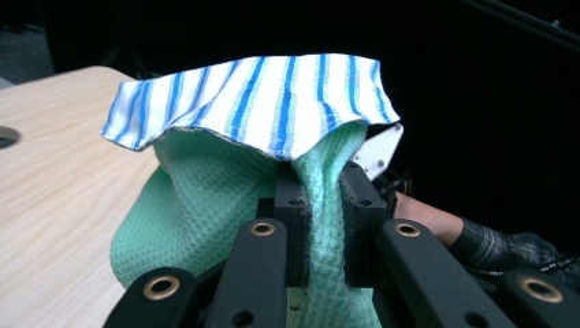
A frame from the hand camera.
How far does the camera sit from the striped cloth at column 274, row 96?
3.8 inches.

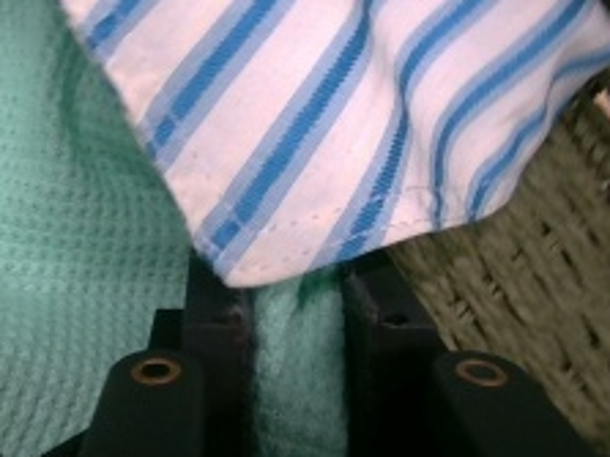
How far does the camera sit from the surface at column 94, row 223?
3.7 inches.

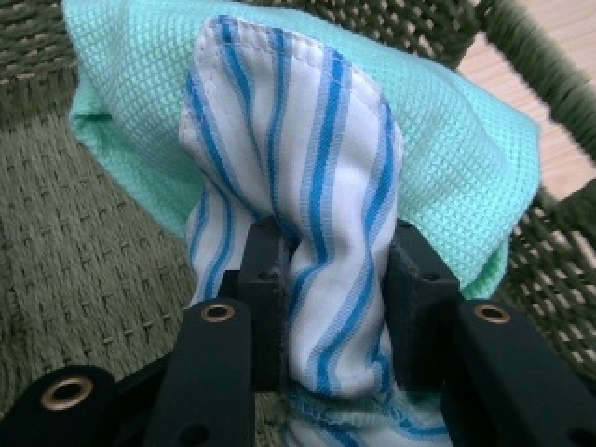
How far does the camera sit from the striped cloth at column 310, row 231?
3.3 inches.

